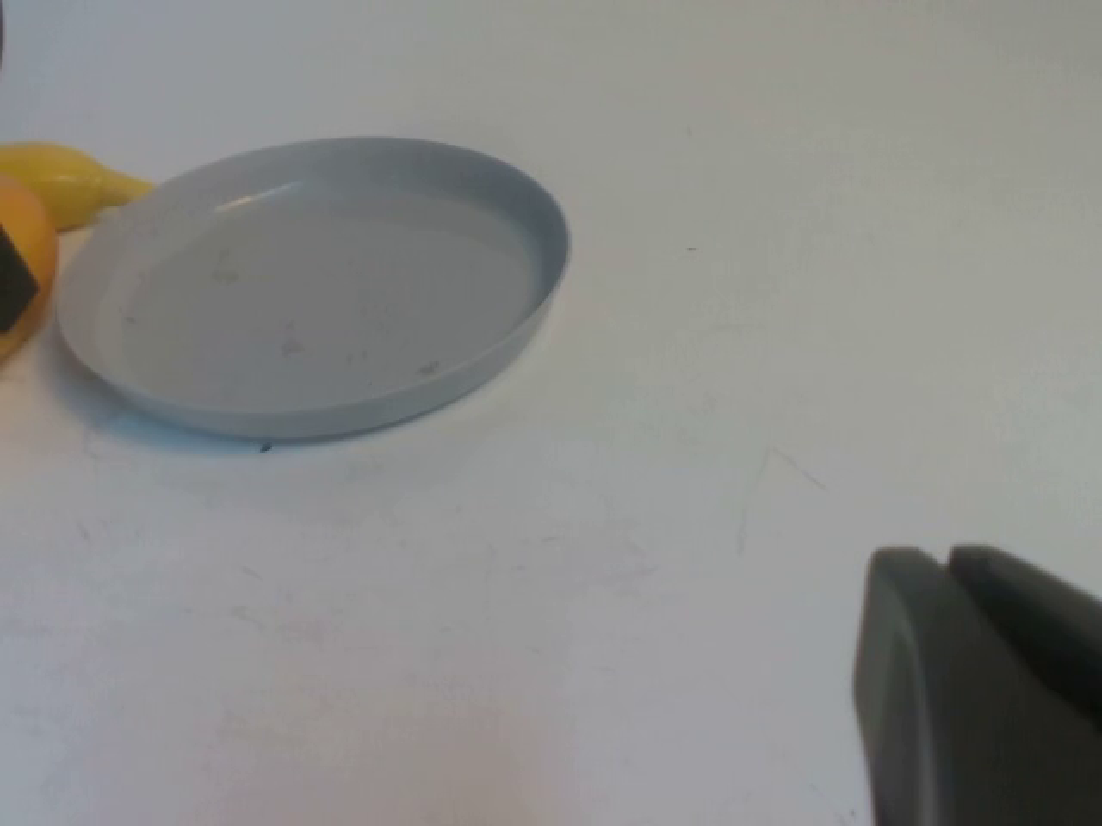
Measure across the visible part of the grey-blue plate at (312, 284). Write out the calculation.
True size ≈ 19.1 cm
Opposite edges: (60, 333), (568, 248)
Apparent size = sqrt((568 - 60)^2 + (333 - 248)^2) = 515 px
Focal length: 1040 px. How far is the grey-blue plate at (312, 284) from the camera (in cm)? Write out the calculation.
Distance = focal length * true size / apparent size = 1040 * 19.1 / 515 = 38.6 cm
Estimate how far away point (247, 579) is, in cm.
30.9
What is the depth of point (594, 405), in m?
0.365
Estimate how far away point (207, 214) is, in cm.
45.1
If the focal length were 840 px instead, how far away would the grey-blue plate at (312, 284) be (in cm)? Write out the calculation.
Distance = focal length * true size / apparent size = 840 * 19.1 / 515 = 31.2 cm
